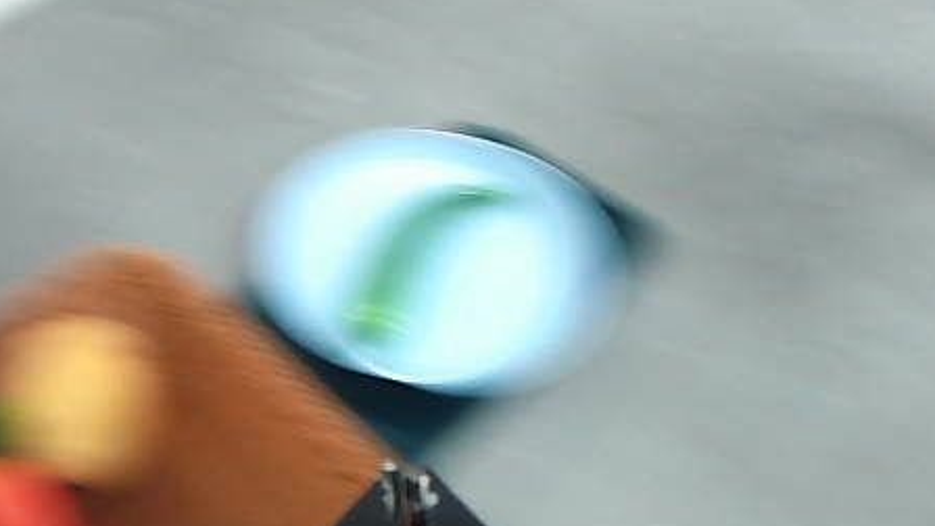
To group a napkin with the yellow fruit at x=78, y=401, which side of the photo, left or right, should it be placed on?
left

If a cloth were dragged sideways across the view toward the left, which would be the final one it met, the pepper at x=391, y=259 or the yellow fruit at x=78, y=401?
the yellow fruit

